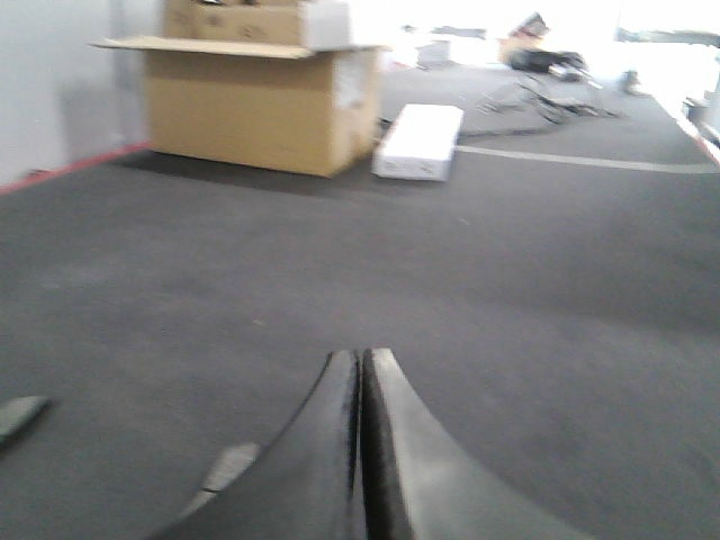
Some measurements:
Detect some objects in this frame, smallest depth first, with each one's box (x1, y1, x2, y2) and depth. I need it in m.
white box: [300, 0, 389, 51]; 0.959 m
brown cardboard box: [197, 6, 303, 45]; 1.058 m
brown cardboard box: [99, 36, 378, 177]; 1.100 m
white box: [372, 104, 464, 181]; 1.186 m

